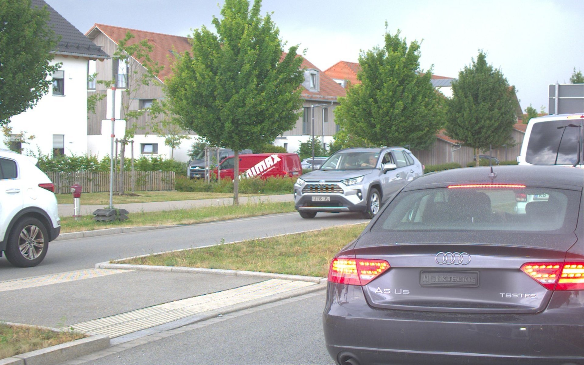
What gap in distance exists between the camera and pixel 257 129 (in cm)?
3237

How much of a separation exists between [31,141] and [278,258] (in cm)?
2457

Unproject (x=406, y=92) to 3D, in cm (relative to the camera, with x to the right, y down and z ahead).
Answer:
(481, -354, 4305)

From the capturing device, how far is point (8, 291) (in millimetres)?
11626

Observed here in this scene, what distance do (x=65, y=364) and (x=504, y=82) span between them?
4831 cm

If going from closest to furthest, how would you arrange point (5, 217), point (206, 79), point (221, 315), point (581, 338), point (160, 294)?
1. point (581, 338)
2. point (221, 315)
3. point (160, 294)
4. point (5, 217)
5. point (206, 79)

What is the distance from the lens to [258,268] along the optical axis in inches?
516

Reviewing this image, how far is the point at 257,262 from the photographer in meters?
14.0

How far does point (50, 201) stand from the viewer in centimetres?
1452

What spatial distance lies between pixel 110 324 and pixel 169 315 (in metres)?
0.68

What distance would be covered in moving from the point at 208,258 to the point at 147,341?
5648mm

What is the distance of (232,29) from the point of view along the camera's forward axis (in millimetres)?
32558

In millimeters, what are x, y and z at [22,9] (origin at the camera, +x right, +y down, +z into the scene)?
(-5814, -3652, 22600)

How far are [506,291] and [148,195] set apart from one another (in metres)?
36.2

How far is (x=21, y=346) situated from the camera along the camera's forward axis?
8015mm

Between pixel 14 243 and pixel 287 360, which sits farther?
pixel 14 243

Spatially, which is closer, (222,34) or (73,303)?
(73,303)

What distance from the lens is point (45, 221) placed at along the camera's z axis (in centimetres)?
1456

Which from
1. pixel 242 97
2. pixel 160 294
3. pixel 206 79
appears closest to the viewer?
pixel 160 294

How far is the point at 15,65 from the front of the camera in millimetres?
24050

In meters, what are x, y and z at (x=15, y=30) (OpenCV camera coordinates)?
(-6.07, -3.26, 23.05)

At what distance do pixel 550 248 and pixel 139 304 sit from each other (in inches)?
234

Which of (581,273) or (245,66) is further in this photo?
(245,66)
